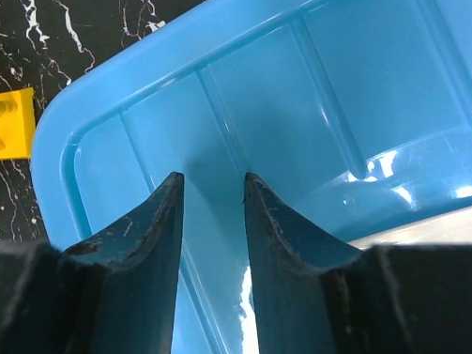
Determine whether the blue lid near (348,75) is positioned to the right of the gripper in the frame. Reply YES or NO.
YES.
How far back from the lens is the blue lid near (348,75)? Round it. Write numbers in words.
Five inches.
